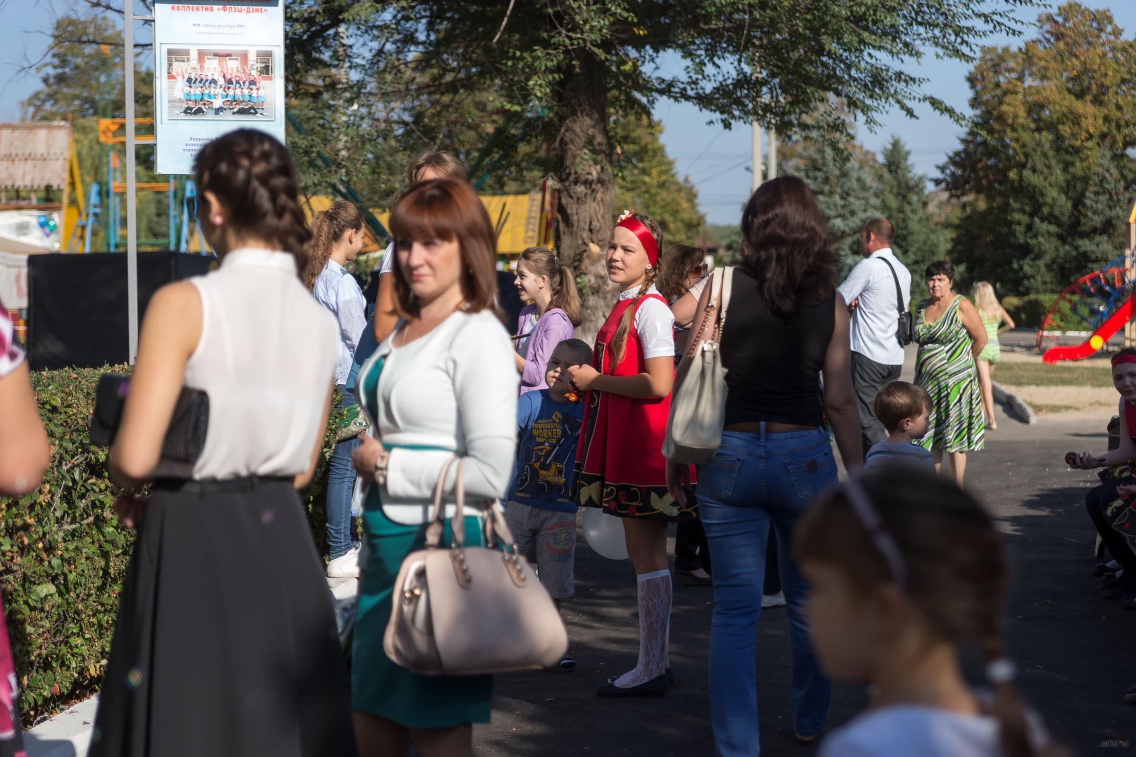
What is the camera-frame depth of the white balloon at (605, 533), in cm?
547.7
